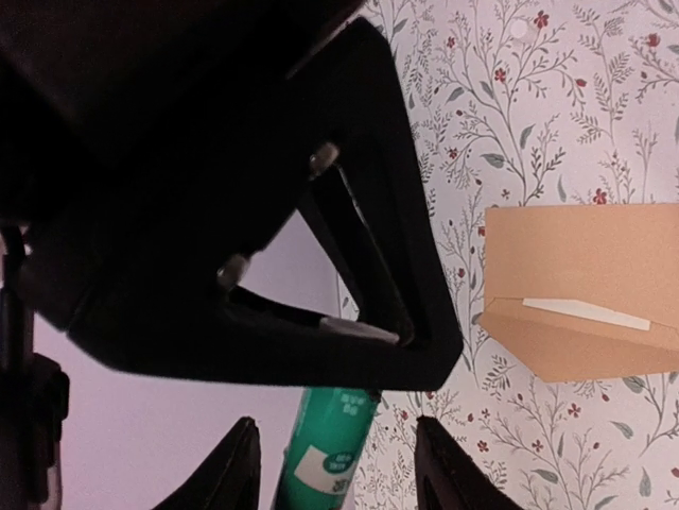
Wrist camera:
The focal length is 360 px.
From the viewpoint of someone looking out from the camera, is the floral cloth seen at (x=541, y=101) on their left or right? Right
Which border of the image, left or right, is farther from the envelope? Left
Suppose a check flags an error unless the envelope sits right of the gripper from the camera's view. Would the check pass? Yes
